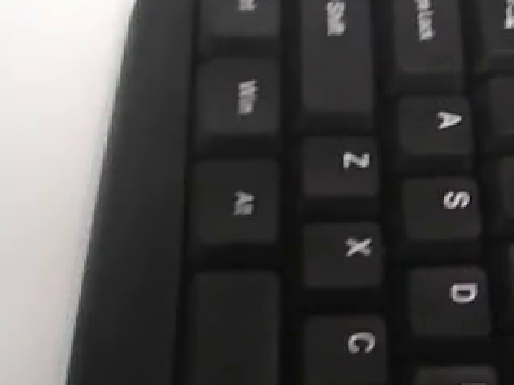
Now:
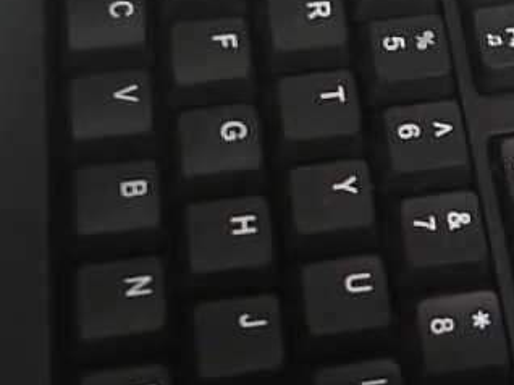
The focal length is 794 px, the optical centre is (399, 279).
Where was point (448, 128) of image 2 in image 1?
out of view
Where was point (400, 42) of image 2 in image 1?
out of view
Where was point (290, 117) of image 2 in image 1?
out of view
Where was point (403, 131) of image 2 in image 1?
out of view
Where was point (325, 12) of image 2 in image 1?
out of view
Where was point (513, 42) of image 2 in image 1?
out of view
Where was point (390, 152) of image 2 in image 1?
out of view
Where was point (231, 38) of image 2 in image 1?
out of view
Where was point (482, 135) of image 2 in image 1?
out of view
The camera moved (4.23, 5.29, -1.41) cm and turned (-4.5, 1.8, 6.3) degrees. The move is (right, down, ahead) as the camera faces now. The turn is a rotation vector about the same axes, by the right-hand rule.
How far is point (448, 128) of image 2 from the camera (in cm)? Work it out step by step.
Same point in image 1: out of view, so can't triangulate
Depth by eye ≈ 14.8 cm
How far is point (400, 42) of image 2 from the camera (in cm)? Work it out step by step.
Same point in image 1: out of view, so can't triangulate
Depth by eye ≈ 15.3 cm
